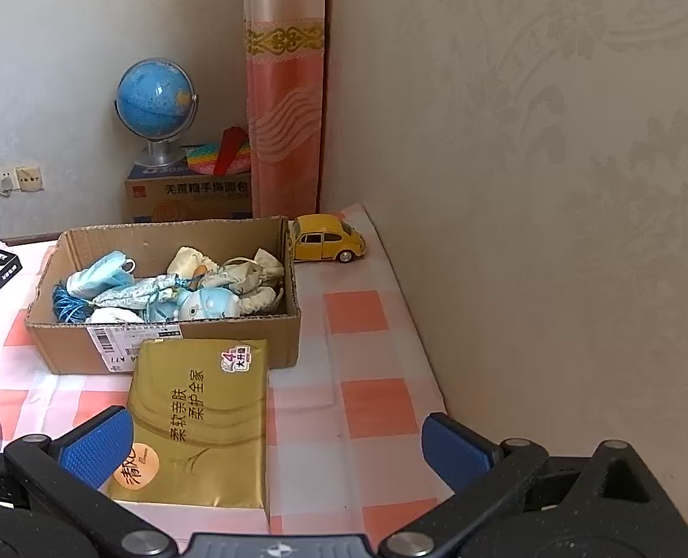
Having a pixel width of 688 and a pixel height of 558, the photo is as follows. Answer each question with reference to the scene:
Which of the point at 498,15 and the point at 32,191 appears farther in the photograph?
the point at 32,191

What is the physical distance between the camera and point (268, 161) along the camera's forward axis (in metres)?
0.881

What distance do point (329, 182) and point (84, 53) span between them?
0.809 metres

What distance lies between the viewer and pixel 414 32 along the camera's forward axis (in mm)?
387

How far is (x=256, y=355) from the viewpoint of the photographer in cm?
30.5

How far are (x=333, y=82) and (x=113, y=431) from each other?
789 mm

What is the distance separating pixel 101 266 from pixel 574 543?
0.382 metres

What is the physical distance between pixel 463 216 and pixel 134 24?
111.0 centimetres

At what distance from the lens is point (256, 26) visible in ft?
2.344

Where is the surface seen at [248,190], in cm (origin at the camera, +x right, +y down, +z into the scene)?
(-23.4, -22.4, 109.1)

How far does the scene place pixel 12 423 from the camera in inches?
11.40

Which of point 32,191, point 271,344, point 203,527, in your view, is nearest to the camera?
point 203,527

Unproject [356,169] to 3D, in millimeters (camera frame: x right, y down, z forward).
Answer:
(21, -164, 661)

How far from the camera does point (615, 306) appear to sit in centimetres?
18.0

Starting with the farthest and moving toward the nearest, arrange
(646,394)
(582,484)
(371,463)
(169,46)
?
(169,46)
(371,463)
(646,394)
(582,484)

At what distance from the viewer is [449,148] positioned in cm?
35.0

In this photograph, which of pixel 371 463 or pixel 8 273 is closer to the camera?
pixel 371 463

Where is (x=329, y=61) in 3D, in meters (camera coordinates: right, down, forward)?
(-0.016, -0.412, 0.784)

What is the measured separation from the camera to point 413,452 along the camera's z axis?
0.321 m

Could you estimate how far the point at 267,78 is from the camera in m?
0.774

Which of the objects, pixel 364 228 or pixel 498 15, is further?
pixel 364 228

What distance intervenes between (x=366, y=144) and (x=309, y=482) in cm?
45.2

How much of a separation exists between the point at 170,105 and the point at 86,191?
1.619 ft
